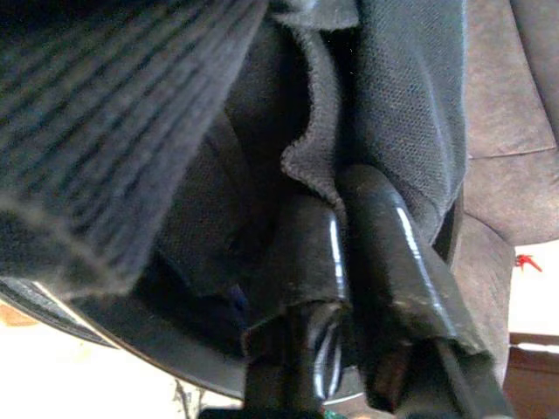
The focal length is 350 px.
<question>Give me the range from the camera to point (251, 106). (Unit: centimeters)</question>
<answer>8.5cm</answer>
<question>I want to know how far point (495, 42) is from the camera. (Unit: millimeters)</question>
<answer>710mm</answer>
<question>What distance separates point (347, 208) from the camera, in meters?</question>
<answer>0.077m</answer>
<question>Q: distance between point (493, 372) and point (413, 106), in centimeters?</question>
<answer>6.3cm</answer>
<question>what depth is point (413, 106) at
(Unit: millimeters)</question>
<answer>93mm</answer>
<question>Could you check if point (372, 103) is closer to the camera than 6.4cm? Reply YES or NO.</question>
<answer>NO</answer>
